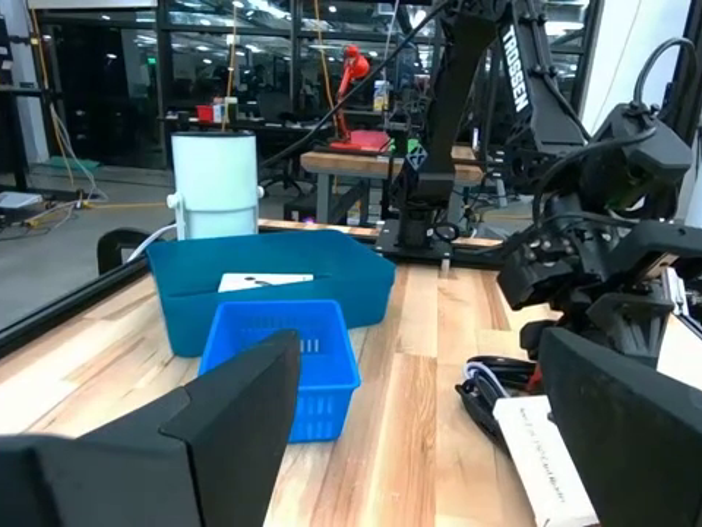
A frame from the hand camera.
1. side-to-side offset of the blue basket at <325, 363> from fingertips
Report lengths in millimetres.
left by 66 millimetres
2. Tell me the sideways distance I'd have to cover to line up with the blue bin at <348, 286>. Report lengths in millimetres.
left by 48 millimetres
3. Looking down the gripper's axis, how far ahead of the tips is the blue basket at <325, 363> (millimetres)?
300 millimetres
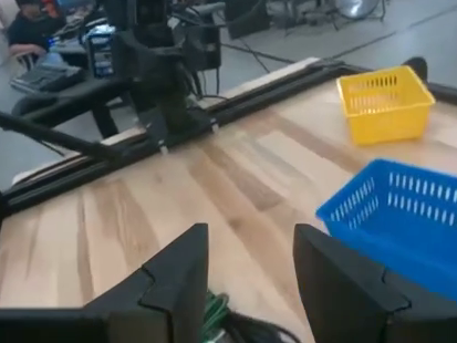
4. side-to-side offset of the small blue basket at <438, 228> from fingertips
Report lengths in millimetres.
right by 212 millimetres
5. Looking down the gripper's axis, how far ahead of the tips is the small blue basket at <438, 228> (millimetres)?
222 millimetres
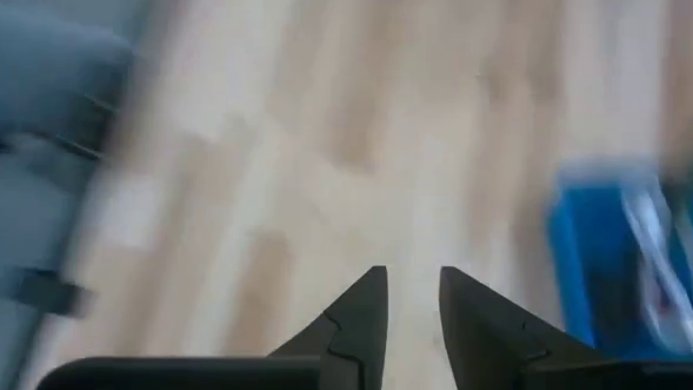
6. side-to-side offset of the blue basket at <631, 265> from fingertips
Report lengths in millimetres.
right by 191 millimetres
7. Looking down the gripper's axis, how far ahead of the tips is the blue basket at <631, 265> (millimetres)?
173 millimetres
